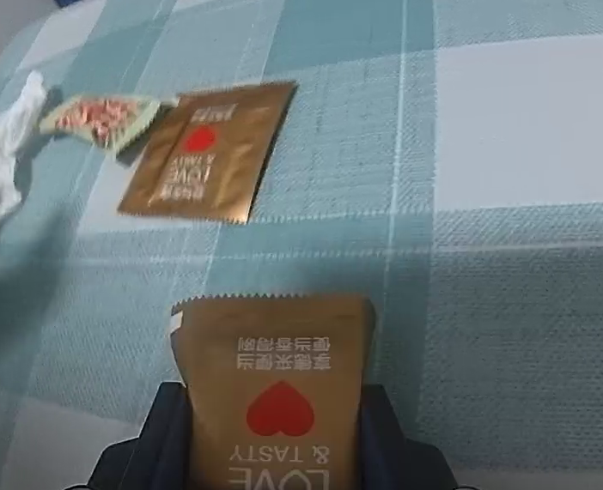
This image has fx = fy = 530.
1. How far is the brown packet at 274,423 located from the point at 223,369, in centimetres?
~1.6 cm
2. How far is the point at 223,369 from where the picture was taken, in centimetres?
~11.1 cm
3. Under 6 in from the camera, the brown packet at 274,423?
yes
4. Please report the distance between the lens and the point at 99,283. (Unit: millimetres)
~187 mm
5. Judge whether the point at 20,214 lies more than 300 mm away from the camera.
no
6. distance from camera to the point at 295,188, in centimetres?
~17.2 cm
